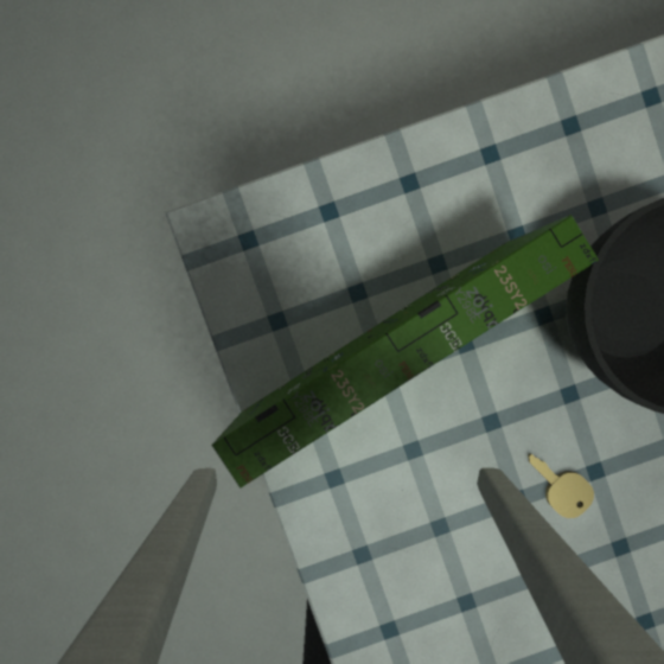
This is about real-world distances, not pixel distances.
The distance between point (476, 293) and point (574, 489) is 14 cm.
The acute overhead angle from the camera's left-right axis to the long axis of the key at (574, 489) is 45°.
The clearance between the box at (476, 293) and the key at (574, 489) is 9 cm.
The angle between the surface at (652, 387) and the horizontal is 60°.
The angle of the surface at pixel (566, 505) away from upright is 90°.
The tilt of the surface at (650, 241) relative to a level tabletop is 49°.
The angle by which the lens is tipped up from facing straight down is 2°.
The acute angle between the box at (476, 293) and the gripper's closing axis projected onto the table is 33°.
